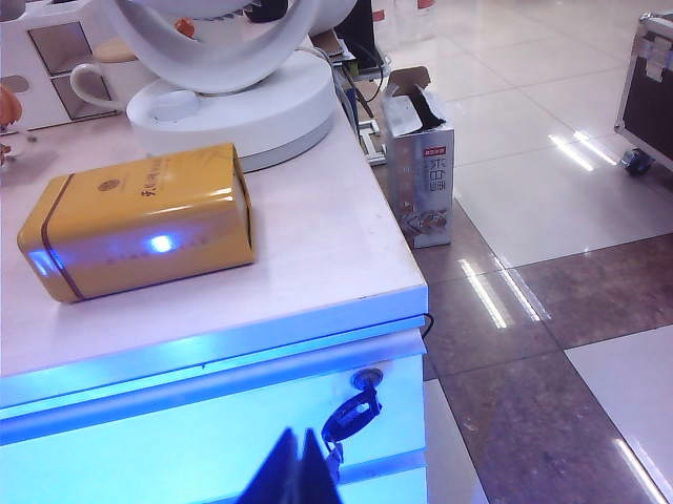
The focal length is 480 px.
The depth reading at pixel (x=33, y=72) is 56.1 cm.
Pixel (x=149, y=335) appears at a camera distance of 29.3 cm.
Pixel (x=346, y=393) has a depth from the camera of 34.5 cm.
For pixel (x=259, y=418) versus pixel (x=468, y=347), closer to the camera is pixel (x=259, y=418).
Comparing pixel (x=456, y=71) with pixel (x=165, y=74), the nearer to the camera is pixel (x=165, y=74).
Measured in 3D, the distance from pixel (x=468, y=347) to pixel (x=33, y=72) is 102.4 cm.
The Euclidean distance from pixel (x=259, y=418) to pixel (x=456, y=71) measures 260.6 cm.
